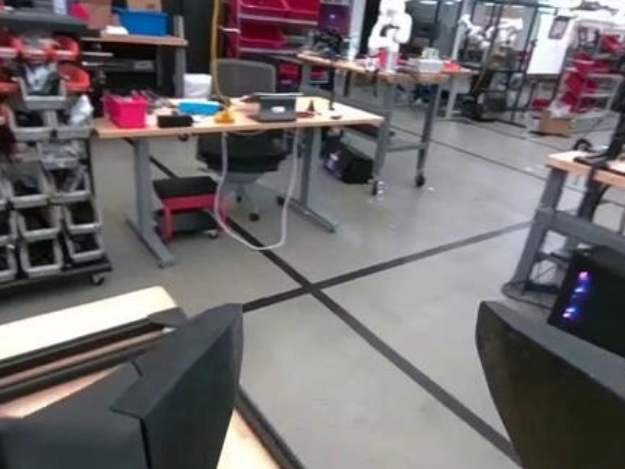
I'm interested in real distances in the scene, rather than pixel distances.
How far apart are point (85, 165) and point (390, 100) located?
227.7cm

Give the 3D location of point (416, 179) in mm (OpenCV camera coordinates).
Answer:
(959, -506, 4320)

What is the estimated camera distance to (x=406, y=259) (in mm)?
2972

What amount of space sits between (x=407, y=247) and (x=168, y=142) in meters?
2.595

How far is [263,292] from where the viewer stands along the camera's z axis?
8.077 ft

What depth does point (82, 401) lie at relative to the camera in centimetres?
6.2

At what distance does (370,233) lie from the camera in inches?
129.29

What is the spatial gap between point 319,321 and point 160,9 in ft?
13.032

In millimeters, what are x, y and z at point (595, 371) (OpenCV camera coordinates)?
(43, 21, 69)

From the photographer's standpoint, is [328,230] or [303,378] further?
[328,230]

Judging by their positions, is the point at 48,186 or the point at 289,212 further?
the point at 289,212

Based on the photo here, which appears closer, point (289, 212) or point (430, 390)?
point (430, 390)

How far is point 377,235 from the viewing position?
127.78 inches

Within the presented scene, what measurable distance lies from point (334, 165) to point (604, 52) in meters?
3.676

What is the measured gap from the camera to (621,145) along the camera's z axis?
2416mm

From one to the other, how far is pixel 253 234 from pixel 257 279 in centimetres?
54.9

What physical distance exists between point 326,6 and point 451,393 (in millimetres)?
4443

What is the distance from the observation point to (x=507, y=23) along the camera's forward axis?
5653mm

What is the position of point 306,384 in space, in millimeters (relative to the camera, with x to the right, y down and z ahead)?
(-24, 609, 1885)

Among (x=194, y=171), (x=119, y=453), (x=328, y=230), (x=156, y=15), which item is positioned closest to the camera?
(x=119, y=453)

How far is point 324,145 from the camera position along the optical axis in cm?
464.5

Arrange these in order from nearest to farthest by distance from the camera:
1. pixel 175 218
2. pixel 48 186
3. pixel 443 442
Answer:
pixel 443 442
pixel 48 186
pixel 175 218

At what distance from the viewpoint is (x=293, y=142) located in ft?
11.688
